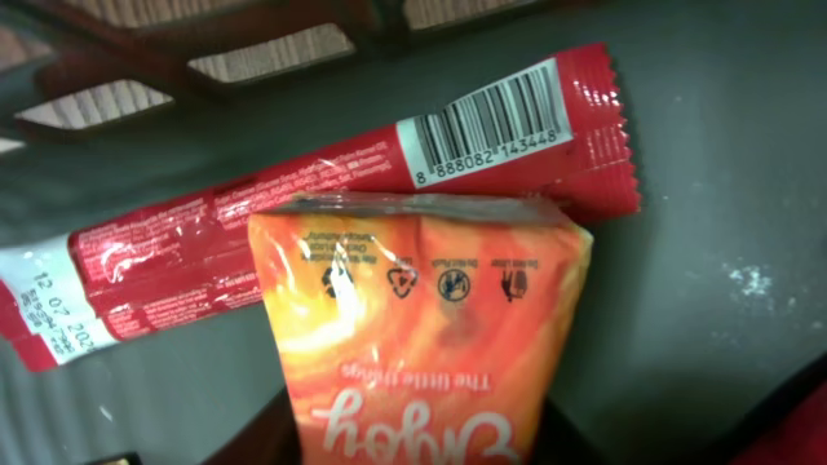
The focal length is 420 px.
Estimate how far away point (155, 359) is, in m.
0.116
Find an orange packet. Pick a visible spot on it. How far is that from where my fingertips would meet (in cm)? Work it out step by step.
Where the fingertips would meet: at (409, 382), depth ≈ 9.5 cm
Orange packet: at (423, 284), depth ≈ 5.9 cm
Forward = object depth - fingertip depth = 5.9 - 9.5 = -3.6 cm
Right of the fingertips ≈ 0.2 cm
Down from the fingertips ≈ -2.7 cm
Distance = sqrt(forward^2 + right^2 + down^2) = sqrt((-3.6)^2 + 0.2^2 + (-2.7)^2) = 4.5 cm
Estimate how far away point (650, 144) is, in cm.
8.6
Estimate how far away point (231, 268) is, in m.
0.095
